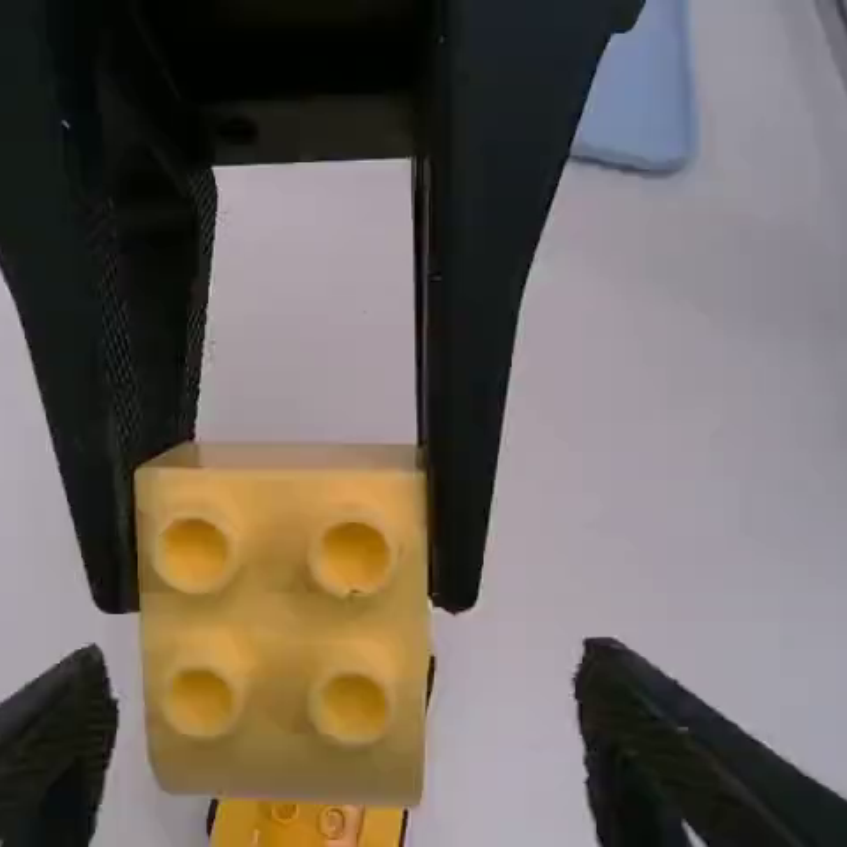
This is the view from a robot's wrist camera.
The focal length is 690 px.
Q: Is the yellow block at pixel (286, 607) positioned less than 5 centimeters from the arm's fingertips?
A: Yes.
